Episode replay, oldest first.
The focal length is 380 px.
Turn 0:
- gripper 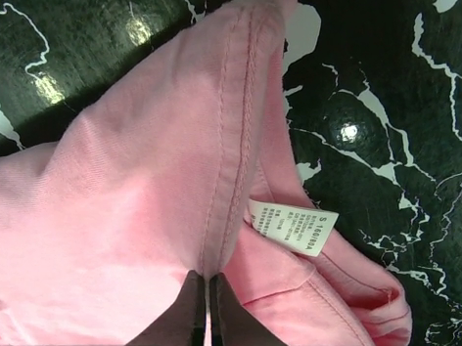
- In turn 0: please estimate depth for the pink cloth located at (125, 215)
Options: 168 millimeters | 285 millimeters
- 168 millimeters
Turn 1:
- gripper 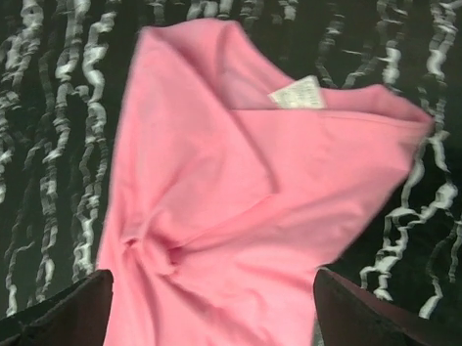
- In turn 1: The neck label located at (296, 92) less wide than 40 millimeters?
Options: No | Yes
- Yes
